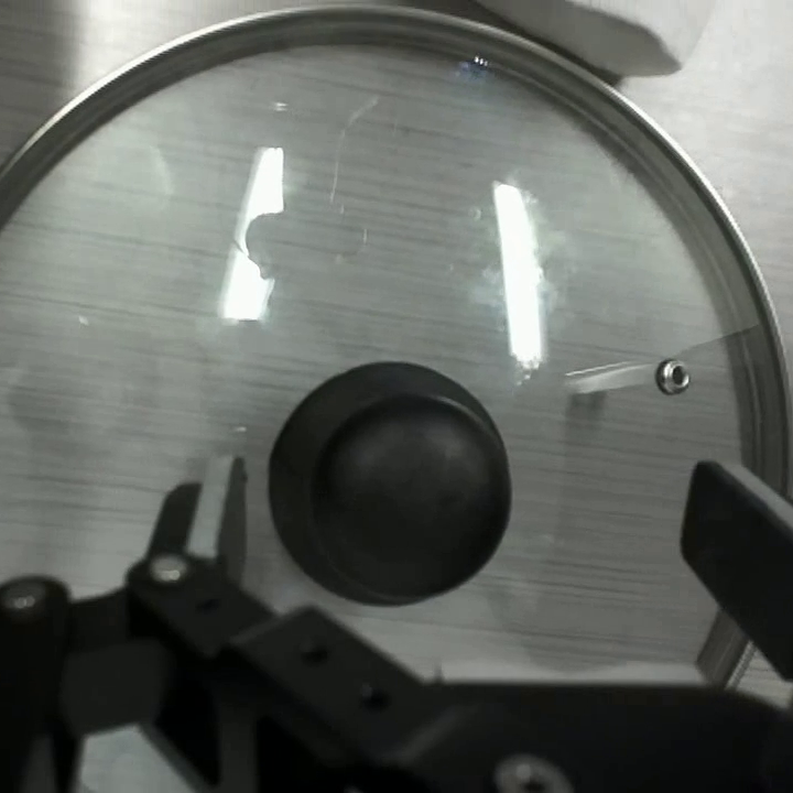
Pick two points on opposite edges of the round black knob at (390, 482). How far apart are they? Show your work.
Real size ≈ 5.8 cm
Opposite edges: (271, 503), (507, 463)
Size in pixels = √((507 − 271)² + (503 − 463)²) = 239 px
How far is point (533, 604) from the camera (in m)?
0.234
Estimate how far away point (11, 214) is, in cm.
21.3
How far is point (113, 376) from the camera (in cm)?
21.8
